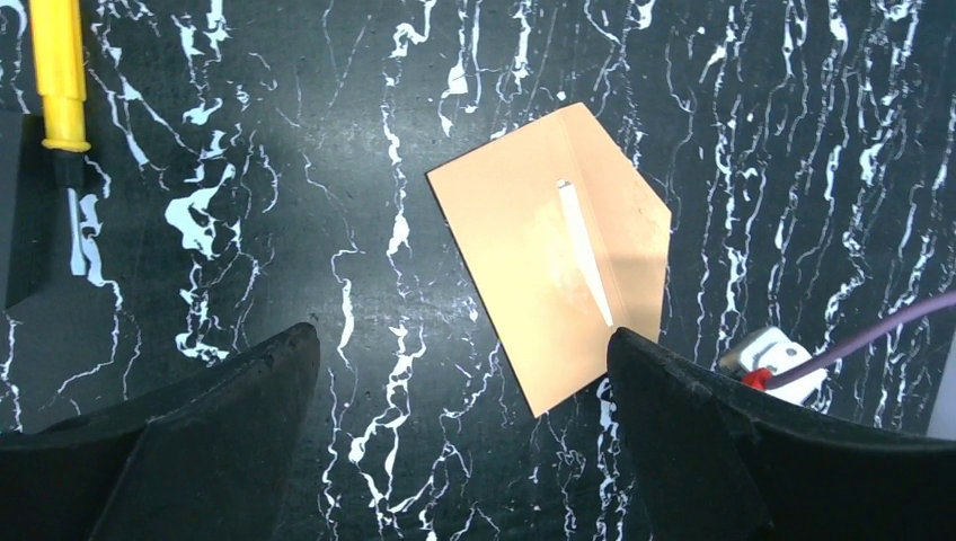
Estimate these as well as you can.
Prompt: Euclidean distance, fingertips → the yellow-handled screwdriver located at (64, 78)?
Options: 24.9 centimeters | 16.5 centimeters
Response: 24.9 centimeters

Prompt: How far the fingers are from the envelope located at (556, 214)?
Options: 24.0 centimeters | 40.0 centimeters | 111.0 centimeters | 66.7 centimeters
Response: 24.0 centimeters

